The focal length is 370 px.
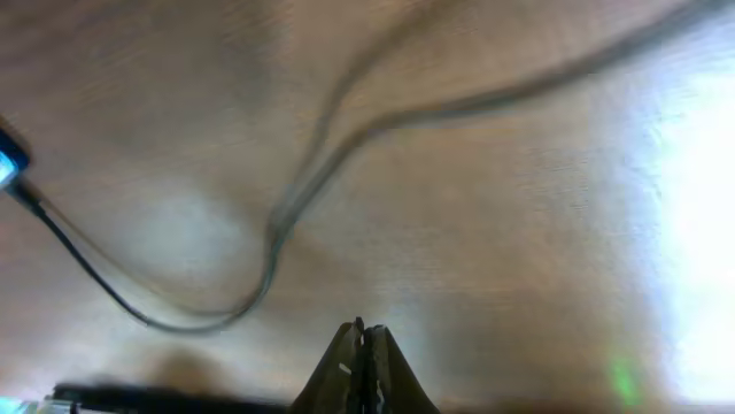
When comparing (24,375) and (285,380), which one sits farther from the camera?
(24,375)

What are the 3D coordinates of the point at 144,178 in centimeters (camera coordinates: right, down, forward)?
(-12.5, -1.5, 21.1)

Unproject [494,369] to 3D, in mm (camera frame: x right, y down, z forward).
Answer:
(81, 102, 231)

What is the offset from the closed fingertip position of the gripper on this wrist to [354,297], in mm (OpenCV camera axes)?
(-6, 20, 129)

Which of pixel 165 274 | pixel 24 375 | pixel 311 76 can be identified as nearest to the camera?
pixel 311 76

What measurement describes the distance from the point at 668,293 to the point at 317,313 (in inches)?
7.37

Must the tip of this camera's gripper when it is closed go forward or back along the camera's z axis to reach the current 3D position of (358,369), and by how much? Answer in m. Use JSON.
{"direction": "back", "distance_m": 0.020}

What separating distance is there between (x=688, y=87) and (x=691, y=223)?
0.056 metres

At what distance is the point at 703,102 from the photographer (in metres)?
0.117

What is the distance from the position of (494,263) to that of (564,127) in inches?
2.90

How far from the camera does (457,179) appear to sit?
6.20 inches

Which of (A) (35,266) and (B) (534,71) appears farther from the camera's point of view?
(A) (35,266)

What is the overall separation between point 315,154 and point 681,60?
0.133m

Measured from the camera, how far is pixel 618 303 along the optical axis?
17.4 centimetres

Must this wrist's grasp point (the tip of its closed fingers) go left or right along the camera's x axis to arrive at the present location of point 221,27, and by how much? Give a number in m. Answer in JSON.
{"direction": "left", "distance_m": 0.056}

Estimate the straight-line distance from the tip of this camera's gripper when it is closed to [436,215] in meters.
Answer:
0.089

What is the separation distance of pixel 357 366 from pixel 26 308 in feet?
1.530

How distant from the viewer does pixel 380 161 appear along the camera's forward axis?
0.531 feet

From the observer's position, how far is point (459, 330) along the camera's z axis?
0.710 feet

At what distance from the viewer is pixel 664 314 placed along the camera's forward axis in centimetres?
17.1

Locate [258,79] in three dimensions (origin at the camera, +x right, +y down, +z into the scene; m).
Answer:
(-0.044, -0.052, 0.154)

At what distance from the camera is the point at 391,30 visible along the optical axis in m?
0.129

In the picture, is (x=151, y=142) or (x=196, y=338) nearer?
(x=151, y=142)

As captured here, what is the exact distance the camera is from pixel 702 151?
0.125 metres

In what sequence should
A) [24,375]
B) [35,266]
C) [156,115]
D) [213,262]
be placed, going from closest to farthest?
[156,115]
[213,262]
[35,266]
[24,375]

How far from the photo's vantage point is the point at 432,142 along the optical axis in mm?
150
